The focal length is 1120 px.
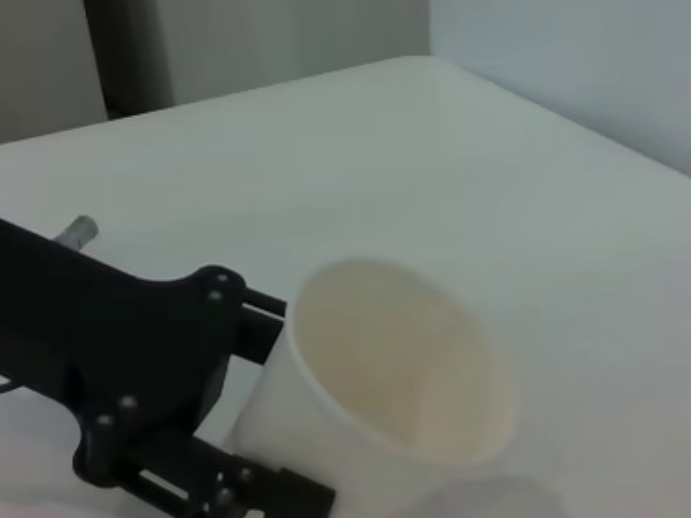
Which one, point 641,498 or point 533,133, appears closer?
point 641,498

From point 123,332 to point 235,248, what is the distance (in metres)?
0.227

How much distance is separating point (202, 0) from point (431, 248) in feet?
3.699

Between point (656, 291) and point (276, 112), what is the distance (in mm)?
312

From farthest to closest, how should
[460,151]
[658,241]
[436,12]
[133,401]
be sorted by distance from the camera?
[436,12] → [460,151] → [658,241] → [133,401]

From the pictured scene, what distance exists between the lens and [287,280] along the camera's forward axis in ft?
1.708

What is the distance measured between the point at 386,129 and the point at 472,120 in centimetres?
5.4

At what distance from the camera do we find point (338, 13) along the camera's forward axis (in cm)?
118.3

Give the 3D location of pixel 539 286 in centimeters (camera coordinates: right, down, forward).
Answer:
(8.6, 1.2, 50.0)

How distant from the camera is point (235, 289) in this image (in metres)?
0.349

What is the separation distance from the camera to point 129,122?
725 mm

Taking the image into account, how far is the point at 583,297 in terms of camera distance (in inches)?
19.26

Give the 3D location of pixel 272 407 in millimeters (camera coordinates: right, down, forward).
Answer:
(-21, 42, 321)

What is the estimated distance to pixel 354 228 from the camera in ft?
1.850

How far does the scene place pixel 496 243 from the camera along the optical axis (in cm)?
53.9

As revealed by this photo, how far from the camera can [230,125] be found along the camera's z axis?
0.706 metres

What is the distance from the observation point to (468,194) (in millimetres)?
591

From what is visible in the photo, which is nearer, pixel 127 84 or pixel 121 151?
pixel 121 151

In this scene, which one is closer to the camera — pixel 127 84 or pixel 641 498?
pixel 641 498

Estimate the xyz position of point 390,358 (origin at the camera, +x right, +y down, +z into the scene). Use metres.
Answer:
(0.014, 0.031, 0.356)

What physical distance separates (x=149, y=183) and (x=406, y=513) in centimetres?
31.5

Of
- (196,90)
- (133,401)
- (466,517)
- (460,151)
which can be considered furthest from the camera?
(196,90)

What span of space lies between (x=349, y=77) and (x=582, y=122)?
181mm
